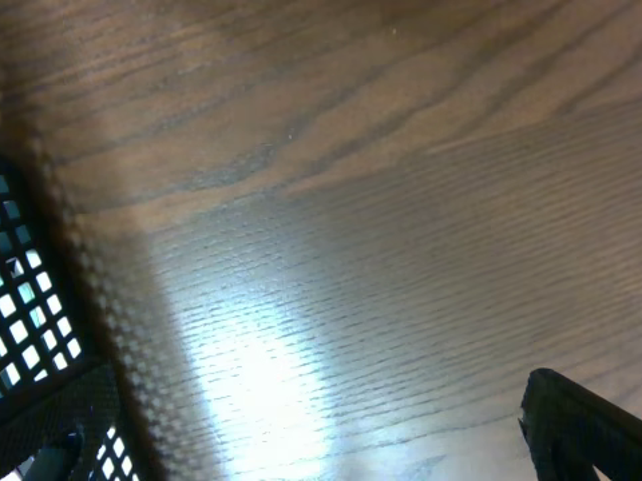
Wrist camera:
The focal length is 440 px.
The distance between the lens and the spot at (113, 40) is 0.203 meters.
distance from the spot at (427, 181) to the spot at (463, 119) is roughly 0.035 meters
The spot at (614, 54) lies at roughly 0.210 meters from the camera.
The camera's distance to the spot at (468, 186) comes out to 0.225 meters.
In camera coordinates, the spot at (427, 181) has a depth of 0.224 meters.
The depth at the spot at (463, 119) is 0.216 meters.
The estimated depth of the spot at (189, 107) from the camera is 0.212 meters.
